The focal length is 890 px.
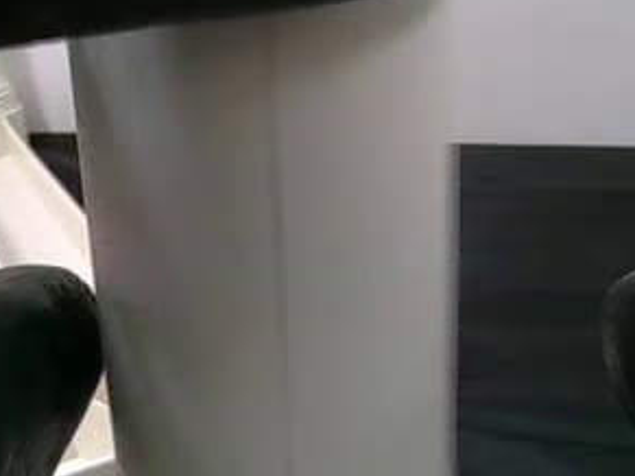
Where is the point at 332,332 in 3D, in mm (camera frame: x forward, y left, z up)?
(82, -1, -9)

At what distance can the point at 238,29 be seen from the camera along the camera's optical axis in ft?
0.226

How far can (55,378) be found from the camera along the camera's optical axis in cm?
8.4

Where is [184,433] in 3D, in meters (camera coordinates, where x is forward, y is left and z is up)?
(0.088, 0.013, -0.020)

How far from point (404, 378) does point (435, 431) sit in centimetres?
1.1

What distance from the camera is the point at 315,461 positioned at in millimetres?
86

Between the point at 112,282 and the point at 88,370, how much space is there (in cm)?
1.1

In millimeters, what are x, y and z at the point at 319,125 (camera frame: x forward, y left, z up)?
(75, 0, 10)

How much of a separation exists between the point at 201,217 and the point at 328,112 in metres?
0.015

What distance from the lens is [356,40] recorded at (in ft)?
0.242

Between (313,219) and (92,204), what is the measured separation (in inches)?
1.03

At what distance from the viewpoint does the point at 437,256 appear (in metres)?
0.095

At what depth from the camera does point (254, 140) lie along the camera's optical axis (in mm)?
74

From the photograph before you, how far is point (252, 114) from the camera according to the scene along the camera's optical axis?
0.073 meters

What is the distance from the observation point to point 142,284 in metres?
0.085

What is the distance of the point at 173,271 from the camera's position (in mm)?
82

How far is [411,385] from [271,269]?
2.3cm
